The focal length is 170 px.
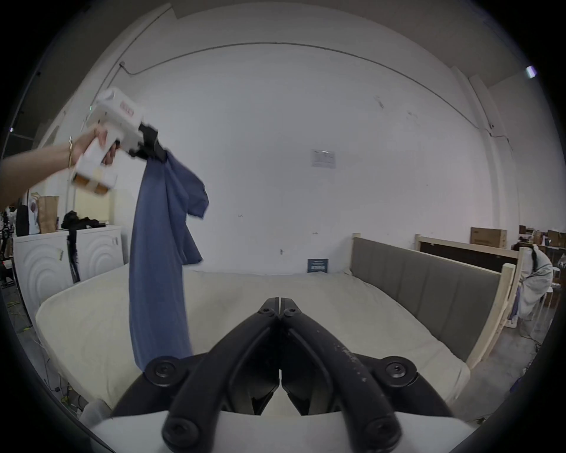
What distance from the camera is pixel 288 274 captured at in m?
1.345

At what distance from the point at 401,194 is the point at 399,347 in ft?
4.821

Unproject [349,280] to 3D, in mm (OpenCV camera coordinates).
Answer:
(474, 378, 1092)

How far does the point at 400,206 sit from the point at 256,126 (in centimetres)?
154.6

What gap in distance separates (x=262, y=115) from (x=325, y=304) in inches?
59.48

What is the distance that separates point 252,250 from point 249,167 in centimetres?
66.5

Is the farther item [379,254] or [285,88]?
[285,88]

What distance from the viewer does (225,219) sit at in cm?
129.2

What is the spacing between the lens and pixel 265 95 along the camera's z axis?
125.0cm

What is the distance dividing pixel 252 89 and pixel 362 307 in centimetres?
191.6

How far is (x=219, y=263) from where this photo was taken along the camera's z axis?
51.25 inches

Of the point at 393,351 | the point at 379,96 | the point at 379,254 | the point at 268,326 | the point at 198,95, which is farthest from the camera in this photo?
the point at 379,96

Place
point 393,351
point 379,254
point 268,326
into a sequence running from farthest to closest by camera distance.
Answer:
point 379,254, point 393,351, point 268,326

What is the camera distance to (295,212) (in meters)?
1.327

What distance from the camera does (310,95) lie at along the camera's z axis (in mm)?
1276

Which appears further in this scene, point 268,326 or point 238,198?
point 238,198

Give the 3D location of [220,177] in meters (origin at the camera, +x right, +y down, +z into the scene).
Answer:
(-0.513, -0.403, 1.272)

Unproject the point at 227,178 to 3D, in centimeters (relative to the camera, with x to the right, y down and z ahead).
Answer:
(-45.4, -39.3, 127.7)

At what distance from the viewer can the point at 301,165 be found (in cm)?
131.1

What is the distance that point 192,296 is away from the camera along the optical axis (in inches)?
30.73

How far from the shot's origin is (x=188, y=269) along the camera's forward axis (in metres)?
1.206

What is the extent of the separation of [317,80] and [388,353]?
6.968 feet

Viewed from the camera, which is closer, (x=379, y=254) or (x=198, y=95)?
(x=379, y=254)
